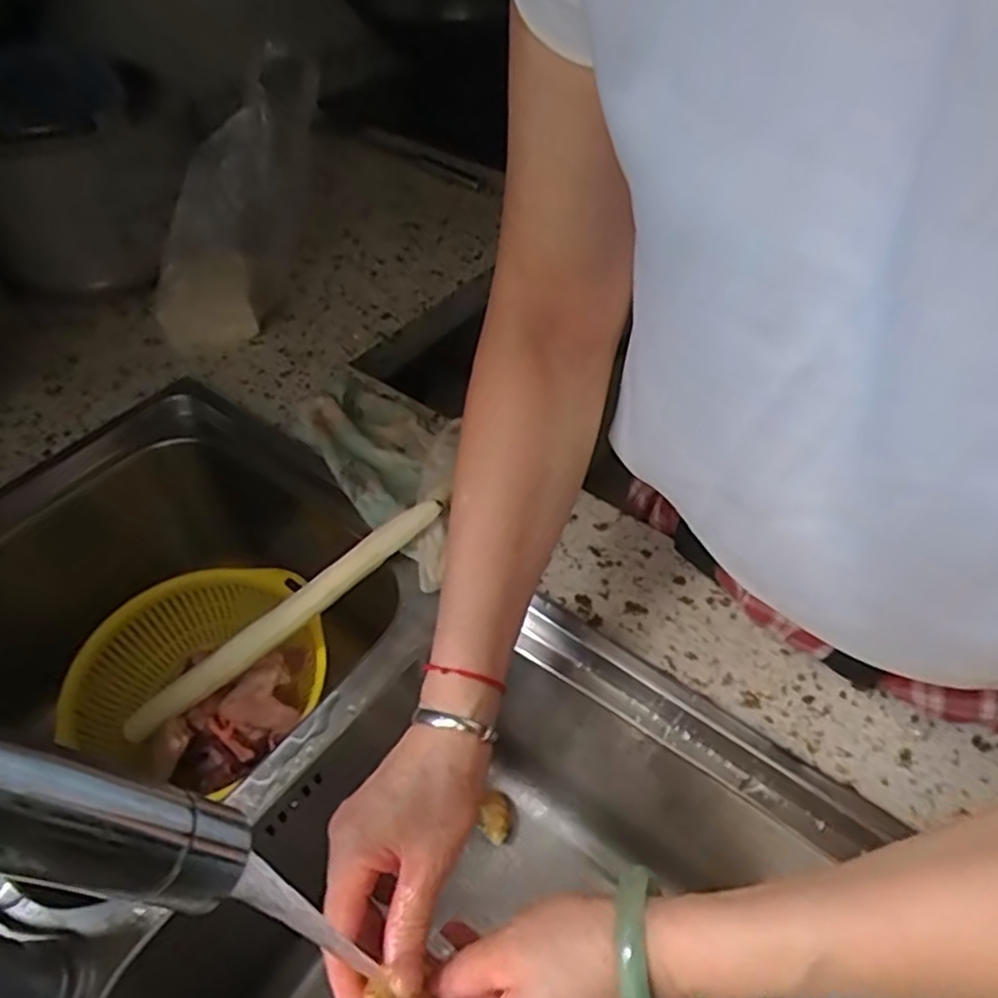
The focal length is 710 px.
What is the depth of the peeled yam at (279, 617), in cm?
56.9
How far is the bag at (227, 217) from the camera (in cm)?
65.0
